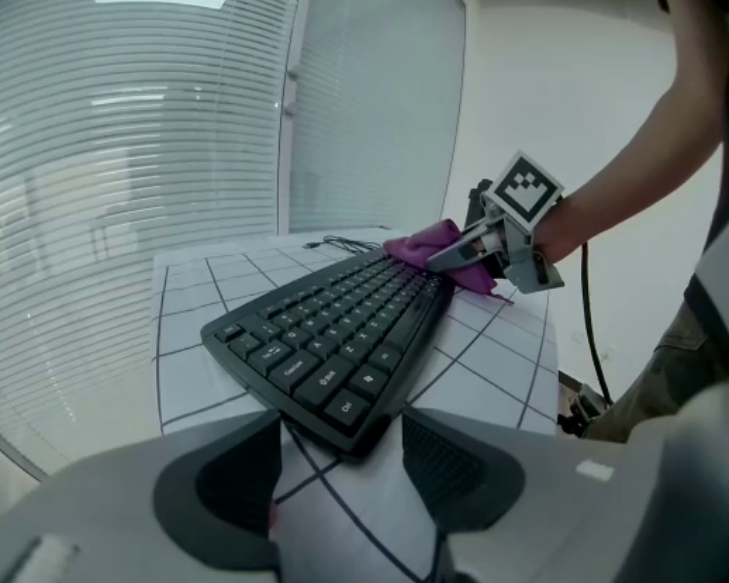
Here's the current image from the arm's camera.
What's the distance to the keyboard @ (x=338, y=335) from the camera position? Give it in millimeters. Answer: 147
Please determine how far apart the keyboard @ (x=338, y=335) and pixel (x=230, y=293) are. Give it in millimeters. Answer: 163
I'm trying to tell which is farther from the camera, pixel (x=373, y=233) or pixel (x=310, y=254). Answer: pixel (x=373, y=233)
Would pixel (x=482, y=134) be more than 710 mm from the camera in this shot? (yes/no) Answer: yes
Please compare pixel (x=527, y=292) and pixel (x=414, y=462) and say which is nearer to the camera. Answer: pixel (x=414, y=462)
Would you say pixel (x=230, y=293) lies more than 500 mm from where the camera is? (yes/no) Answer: no
